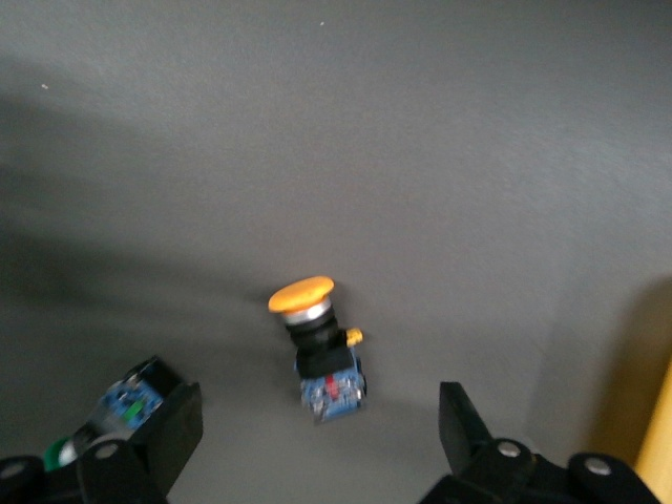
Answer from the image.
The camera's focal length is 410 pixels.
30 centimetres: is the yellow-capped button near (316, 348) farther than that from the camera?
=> No
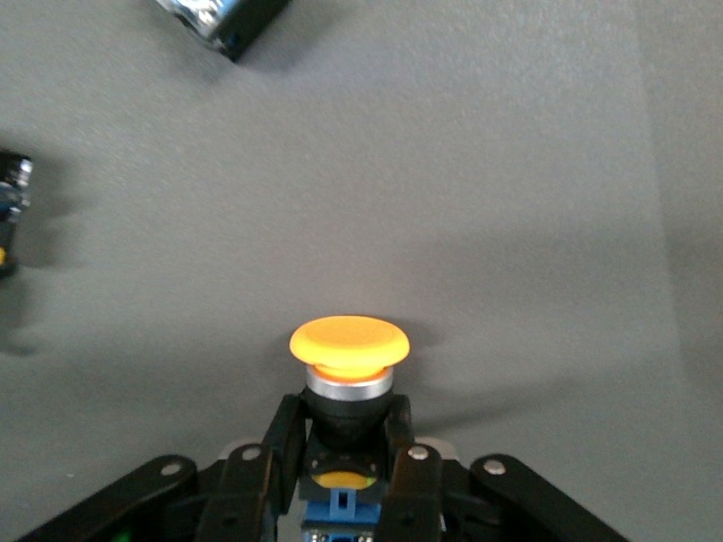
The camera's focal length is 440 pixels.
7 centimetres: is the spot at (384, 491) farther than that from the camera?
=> Yes
